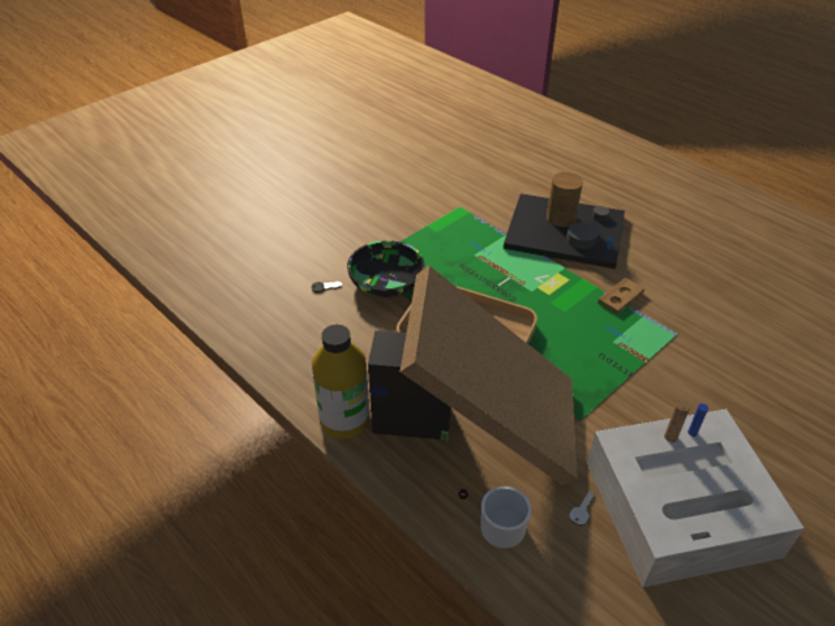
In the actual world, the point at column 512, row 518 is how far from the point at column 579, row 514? 7 cm.
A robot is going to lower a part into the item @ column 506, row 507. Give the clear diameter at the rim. 4 cm.
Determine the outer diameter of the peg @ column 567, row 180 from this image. 5 cm.
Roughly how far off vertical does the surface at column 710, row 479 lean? 90°.
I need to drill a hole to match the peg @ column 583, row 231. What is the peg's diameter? 4 cm.
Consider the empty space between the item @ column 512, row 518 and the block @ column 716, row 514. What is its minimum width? 9 cm.
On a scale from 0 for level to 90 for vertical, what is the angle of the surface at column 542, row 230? 0°.
